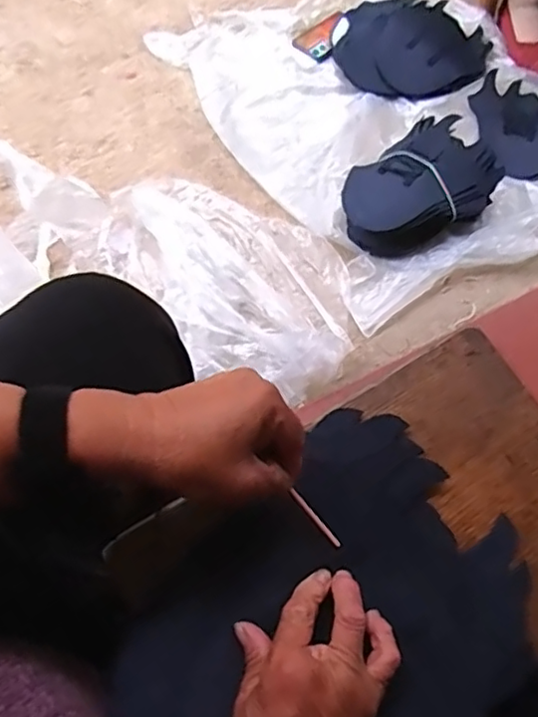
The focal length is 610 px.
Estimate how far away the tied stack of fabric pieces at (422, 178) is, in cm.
104.7
